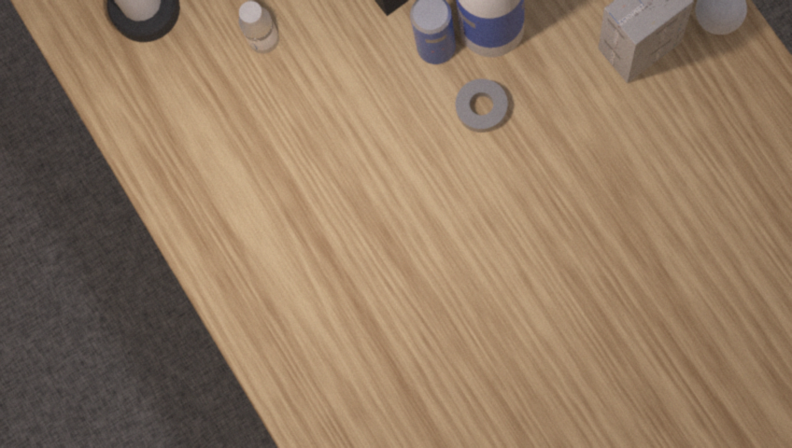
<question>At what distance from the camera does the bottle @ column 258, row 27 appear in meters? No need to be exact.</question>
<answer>2.0</answer>
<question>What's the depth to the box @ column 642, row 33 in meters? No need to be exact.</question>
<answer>1.9</answer>
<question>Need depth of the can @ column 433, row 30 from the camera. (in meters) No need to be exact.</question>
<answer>1.9</answer>
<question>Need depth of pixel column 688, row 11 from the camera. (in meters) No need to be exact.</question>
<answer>1.9</answer>
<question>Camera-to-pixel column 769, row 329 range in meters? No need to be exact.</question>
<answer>1.9</answer>
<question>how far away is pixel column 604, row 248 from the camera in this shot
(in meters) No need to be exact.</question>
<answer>2.0</answer>
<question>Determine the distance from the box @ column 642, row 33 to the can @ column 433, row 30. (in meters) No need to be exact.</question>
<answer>0.3</answer>
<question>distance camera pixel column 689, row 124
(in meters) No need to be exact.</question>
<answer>2.0</answer>
